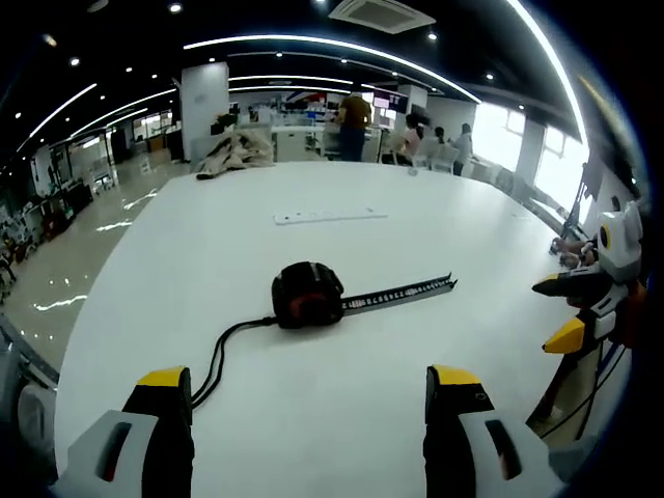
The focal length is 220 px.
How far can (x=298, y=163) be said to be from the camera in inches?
38.30

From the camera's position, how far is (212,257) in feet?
1.280

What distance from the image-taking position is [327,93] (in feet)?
15.296

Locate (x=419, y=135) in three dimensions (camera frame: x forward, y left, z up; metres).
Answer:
(2.660, -1.521, 1.921)

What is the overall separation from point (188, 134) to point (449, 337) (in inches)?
242.96

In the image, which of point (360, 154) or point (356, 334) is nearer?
point (356, 334)

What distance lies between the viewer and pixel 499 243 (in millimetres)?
538

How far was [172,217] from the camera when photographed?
1.696 ft

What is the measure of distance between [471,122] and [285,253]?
235.65 inches

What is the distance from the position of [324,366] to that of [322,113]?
5.834 meters

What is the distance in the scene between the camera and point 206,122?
4.143 meters

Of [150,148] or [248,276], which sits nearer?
[248,276]

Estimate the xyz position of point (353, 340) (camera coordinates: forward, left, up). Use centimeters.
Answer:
(27.6, -4.6, -10.3)

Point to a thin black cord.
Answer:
[219,352]

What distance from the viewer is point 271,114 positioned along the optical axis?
4693 millimetres

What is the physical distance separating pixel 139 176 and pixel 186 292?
16.860 ft

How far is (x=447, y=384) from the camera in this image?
7.3 cm

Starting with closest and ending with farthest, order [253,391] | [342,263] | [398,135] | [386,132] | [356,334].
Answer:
[253,391] → [356,334] → [342,263] → [398,135] → [386,132]
